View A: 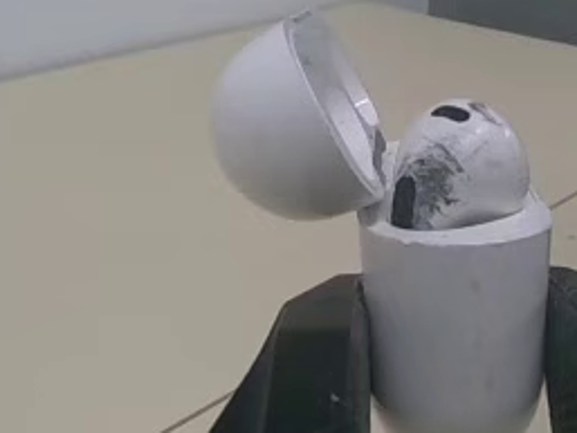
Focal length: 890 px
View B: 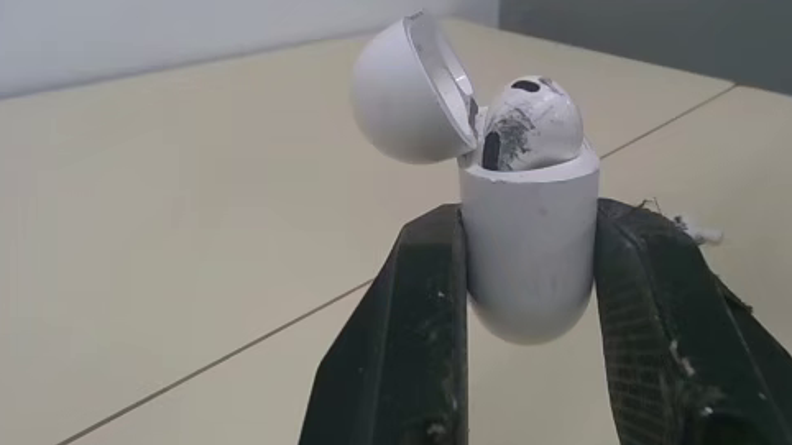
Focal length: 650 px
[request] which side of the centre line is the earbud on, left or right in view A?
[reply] right
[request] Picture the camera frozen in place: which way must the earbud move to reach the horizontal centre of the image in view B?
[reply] left
